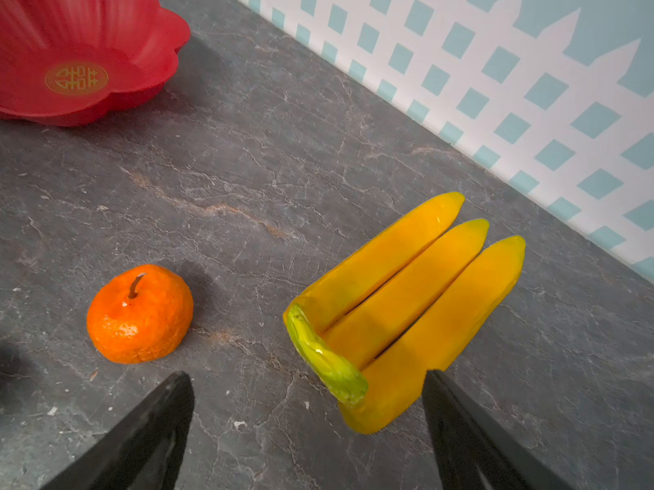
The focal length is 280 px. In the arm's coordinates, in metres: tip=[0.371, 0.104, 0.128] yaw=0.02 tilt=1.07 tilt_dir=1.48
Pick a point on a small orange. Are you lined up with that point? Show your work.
Small orange: at (140, 312)
Spot straight below the gripper: (269, 412)
Offset right in the image: about -0.085 m
Offset up in the image: about 0.046 m
Image right, in the arm's axes = (cos(yaw), sin(yaw)) = (cos(0.02), sin(0.02)) = (1.000, 0.020)
Image up, in the arm's axes = (-sin(yaw), cos(yaw)) = (-0.020, 1.000)
Move = offset right * image right + offset up * image up = -0.085 * (1.000, 0.020) + 0.046 * (-0.020, 1.000) = (-0.086, 0.044) m
New position = tip + move = (0.371, 0.104) + (-0.086, 0.044) = (0.285, 0.148) m
Length of the move = sqrt((-0.086)^2 + 0.044^2) = 0.097 m
Lined up (within 0.02 m)? 0.097 >= 0.02, so no
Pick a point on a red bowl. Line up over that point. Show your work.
Red bowl: at (48, 62)
Spot straight below the gripper: (269, 412)
Offset right in the image: about -0.277 m
Offset up in the image: about 0.320 m
Image right, in the arm's axes = (cos(yaw), sin(yaw)) = (cos(0.02), sin(0.02)) = (1.000, 0.020)
Image up, in the arm's axes = (-sin(yaw), cos(yaw)) = (-0.020, 1.000)
Move = offset right * image right + offset up * image up = -0.277 * (1.000, 0.020) + 0.320 * (-0.020, 1.000) = (-0.283, 0.314) m
New position = tip + move = (0.371, 0.104) + (-0.283, 0.314) = (0.088, 0.418) m
Length of the move = sqrt((-0.283)^2 + 0.314^2) = 0.423 m
Lined up already (within 0.02 m)? 0.423 >= 0.02, so no
